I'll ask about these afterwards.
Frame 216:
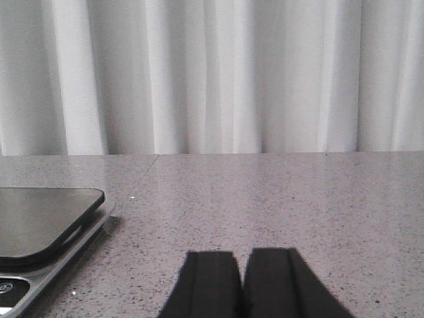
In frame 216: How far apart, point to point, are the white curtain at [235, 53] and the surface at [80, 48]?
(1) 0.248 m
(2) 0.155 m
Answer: 1
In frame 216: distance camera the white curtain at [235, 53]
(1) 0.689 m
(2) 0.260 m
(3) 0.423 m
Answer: 1
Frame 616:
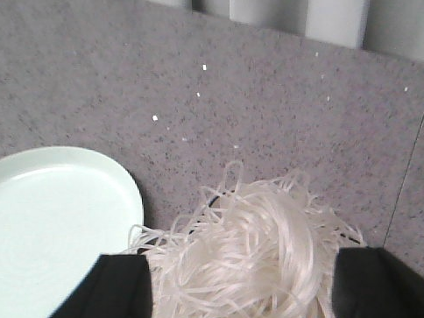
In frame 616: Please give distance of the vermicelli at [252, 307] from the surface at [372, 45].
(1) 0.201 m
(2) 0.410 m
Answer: 2
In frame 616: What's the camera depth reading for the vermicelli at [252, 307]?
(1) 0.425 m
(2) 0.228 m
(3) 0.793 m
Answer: 2
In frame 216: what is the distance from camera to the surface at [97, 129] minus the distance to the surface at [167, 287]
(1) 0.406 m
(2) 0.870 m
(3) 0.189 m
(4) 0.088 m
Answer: 1
